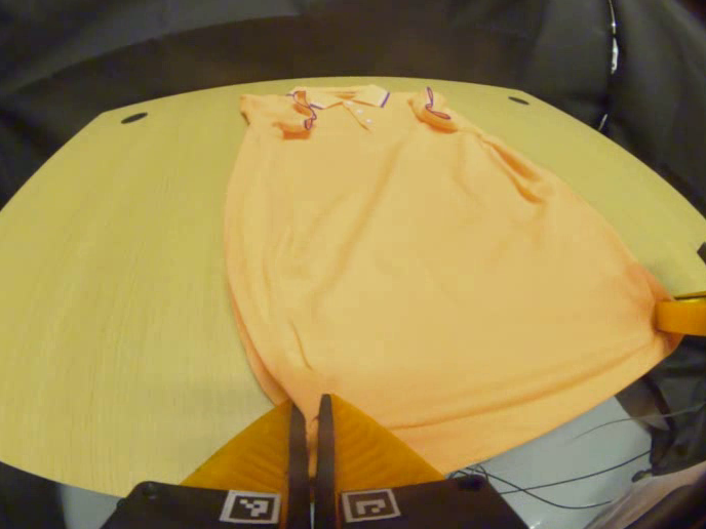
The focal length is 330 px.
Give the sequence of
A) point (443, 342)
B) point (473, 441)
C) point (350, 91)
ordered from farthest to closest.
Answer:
point (350, 91)
point (443, 342)
point (473, 441)

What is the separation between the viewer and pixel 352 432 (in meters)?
0.115

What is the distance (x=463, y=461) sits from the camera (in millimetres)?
137

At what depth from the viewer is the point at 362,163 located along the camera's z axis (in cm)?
33.8

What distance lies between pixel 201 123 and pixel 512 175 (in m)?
0.457

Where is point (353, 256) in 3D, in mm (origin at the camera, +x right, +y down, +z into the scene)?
(1, -6, 234)

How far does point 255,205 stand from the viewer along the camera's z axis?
0.269m

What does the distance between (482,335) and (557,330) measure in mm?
64

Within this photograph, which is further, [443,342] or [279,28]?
[279,28]

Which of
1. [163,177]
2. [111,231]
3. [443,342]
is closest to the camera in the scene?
[443,342]

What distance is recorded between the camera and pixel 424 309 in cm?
20.7

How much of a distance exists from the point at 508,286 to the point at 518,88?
0.946 m

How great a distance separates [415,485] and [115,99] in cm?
94.2

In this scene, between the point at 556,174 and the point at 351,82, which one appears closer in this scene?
the point at 556,174

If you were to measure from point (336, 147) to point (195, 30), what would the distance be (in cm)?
56.1

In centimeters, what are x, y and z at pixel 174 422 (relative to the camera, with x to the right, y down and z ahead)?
(-9.3, 10.0, 13.9)

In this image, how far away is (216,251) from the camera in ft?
0.767

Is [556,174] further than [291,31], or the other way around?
[291,31]

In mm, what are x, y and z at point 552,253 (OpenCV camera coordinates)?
(174, -9, 247)

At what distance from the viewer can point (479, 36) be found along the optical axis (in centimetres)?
63.0

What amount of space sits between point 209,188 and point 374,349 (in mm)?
239

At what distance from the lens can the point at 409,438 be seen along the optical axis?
14.7cm

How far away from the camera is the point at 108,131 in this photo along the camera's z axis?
445 mm
